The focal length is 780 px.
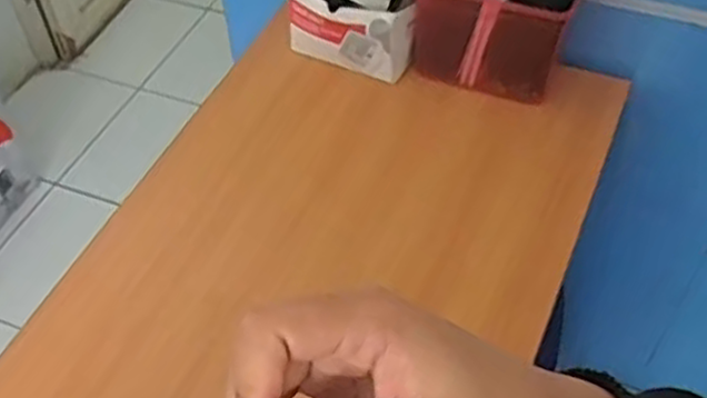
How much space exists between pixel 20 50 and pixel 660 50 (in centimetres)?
176.0

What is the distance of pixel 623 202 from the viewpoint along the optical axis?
123.0 centimetres

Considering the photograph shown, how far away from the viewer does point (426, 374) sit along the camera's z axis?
23.1 cm

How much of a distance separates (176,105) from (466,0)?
1365 millimetres

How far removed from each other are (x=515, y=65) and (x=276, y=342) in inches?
32.24

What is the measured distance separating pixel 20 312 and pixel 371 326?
163.3 centimetres

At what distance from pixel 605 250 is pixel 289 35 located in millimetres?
618

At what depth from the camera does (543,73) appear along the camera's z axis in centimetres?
97.8

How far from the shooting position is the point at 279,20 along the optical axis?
108.3 cm

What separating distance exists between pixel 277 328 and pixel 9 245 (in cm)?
183.1

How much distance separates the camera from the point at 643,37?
3.310ft

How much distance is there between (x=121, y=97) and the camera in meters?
2.352

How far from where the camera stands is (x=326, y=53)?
1066 millimetres

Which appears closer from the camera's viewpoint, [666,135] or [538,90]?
[538,90]

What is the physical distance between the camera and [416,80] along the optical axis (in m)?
1.046

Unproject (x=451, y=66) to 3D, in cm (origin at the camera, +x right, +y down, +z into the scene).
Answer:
(12.3, -16.0, 101.7)

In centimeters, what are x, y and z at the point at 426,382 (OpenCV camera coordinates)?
(2.2, 5.6, 23.1)

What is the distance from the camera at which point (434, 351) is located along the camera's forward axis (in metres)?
0.232

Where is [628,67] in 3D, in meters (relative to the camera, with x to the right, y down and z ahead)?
(0.357, -0.164, 1.053)
